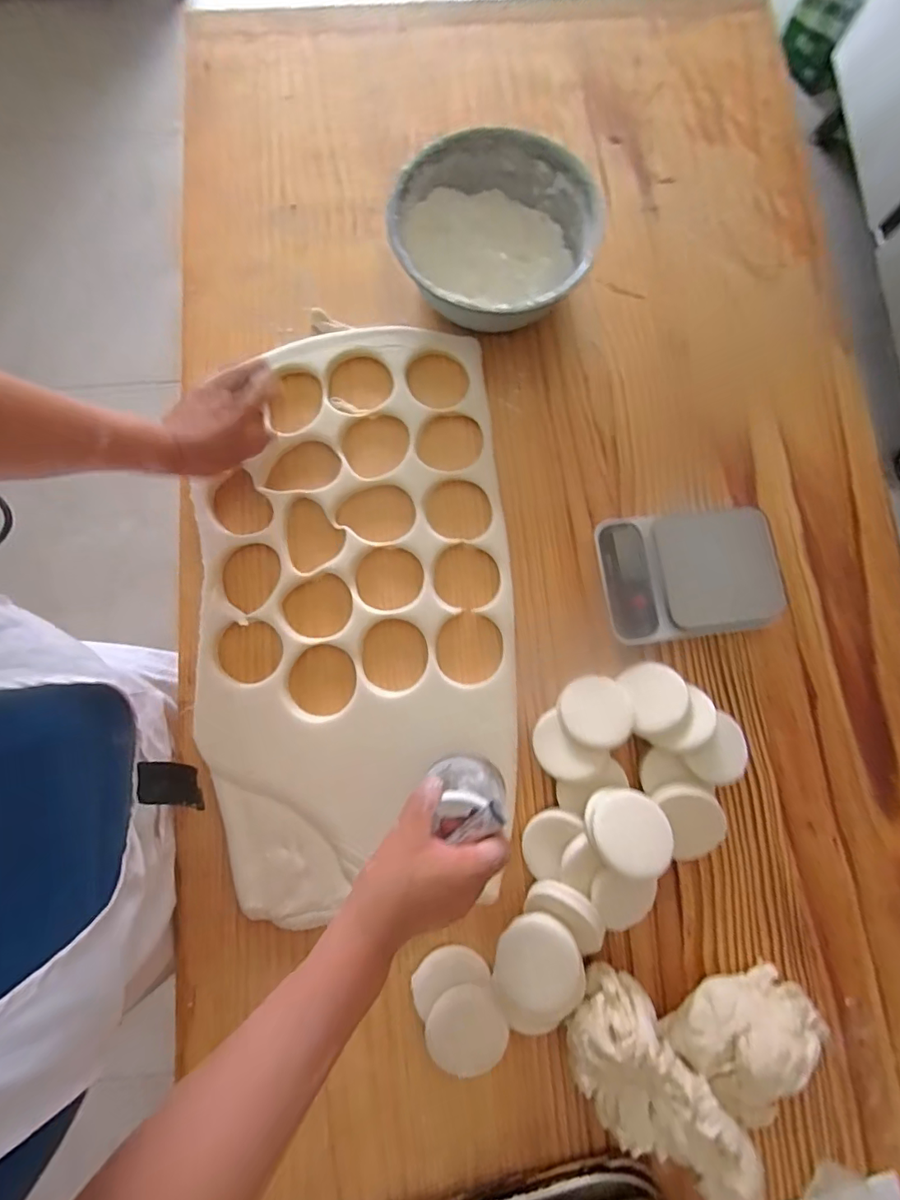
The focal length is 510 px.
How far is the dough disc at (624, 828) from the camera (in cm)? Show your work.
Edge pixels: (629, 788), (629, 878)
Physical size ≈ 8.2 cm
Size in the image = 878 − 788 = 90 px
Depth = focal length × physical size / size in the image = 510 × 8.2 / 90 = 46.5 cm
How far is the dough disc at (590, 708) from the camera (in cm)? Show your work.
Edge pixels: (556, 710), (633, 710)
Physical size ≈ 7.5 cm
Size in the image = 633 − 556 = 77 px
Depth = focal length × physical size / size in the image = 510 × 7.5 / 77 = 49.7 cm
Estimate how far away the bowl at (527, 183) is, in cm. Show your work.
Edge pixels: (384, 221), (604, 221)
Physical size ≈ 24.6 cm
Size in the image = 604 − 384 = 220 px
Depth = focal length × physical size / size in the image = 510 × 24.6 / 220 = 57.0 cm
